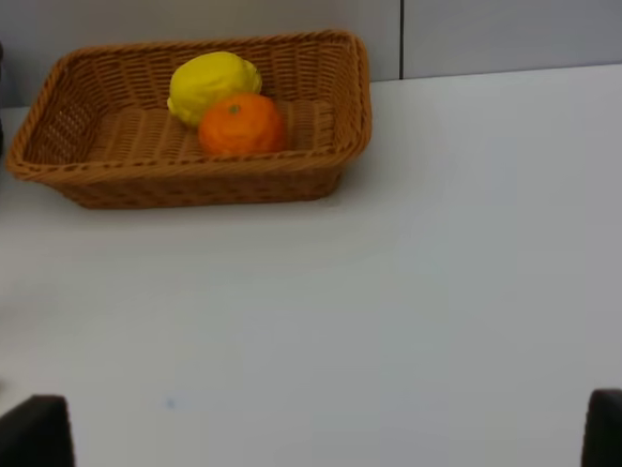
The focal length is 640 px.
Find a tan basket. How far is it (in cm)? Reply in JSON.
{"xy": [96, 177], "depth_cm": 51.0}
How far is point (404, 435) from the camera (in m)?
0.40
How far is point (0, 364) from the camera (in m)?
0.48
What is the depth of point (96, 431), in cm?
42.9
